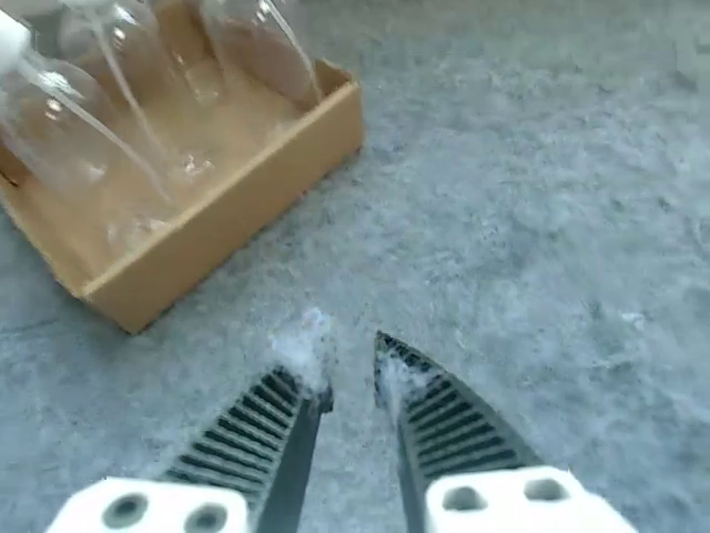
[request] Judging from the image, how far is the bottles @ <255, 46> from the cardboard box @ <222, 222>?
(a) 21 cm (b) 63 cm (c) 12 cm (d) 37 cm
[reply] (c) 12 cm
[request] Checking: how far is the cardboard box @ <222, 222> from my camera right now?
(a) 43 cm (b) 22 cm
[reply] (b) 22 cm
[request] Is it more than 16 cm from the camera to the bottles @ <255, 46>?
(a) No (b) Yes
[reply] (b) Yes
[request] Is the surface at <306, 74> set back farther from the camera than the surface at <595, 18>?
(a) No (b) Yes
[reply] (a) No
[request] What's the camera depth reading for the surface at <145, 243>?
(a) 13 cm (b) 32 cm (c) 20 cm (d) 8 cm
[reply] (c) 20 cm
